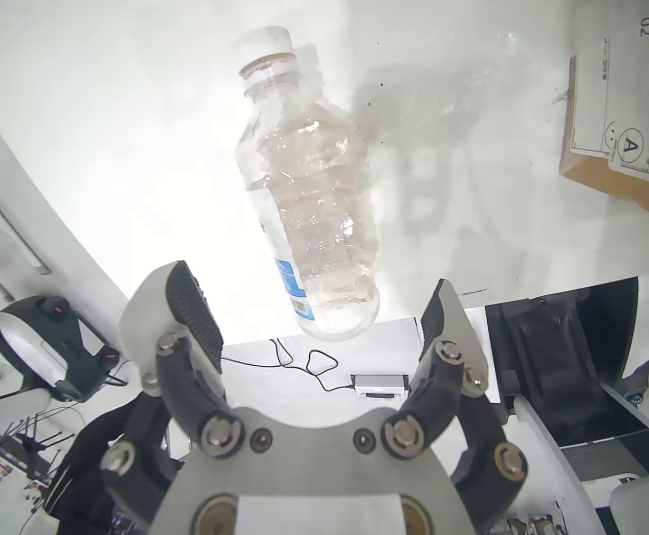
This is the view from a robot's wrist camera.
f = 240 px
Quick one: depth of pixel (446, 528) in centimetres? No need to be exact.
5
What's the spatial distance between the table at (127, 126) and the white cap at (271, 41) in centimetres? No need to be exact.
13
Which is farther out, the white cap at (271, 41) or the table at (127, 126)?
table
Measure pixel (446, 528) to pixel (482, 219), straight line. Use centimetres. No need to be exact.
18
What depth does the camera see pixel (220, 44) at in centimetres? No need to be exact.
14
What's the straight distance from pixel (78, 330) over to pixel (220, 44) in centimetres? No need to be exact.
187
